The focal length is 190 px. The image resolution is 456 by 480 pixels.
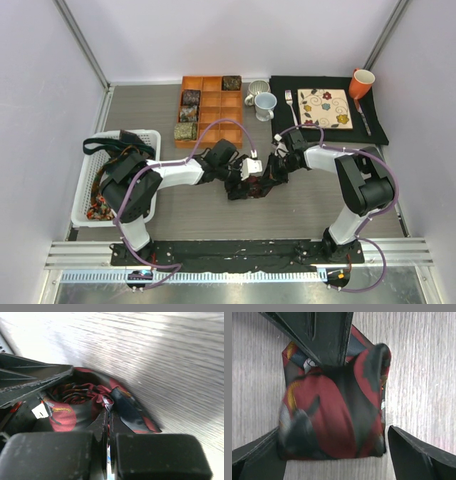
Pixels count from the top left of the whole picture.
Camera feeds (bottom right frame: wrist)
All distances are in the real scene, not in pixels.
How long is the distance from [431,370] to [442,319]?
0.046m

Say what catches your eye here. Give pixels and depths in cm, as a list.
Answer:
- table [442,361]: 17.1 cm

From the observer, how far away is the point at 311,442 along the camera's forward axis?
113mm

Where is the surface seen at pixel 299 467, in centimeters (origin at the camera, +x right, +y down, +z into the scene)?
(-3.7, 6.0, 15.9)

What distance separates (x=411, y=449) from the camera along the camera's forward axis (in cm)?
10.0

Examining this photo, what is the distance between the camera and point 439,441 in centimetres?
16.8

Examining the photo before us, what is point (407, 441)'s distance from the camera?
108mm

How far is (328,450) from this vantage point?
0.114 m

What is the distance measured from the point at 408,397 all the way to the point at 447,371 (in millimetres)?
43

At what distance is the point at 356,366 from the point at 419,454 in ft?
0.203

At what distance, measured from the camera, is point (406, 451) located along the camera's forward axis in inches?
4.27

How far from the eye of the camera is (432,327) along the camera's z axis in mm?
171

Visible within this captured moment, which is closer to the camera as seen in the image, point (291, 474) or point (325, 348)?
point (325, 348)

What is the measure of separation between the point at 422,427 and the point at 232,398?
0.163 metres

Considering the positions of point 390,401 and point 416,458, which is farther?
point 390,401

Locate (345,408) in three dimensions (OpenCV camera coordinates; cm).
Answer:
(0.1, 0.7, 11.3)

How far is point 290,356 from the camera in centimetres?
15.4
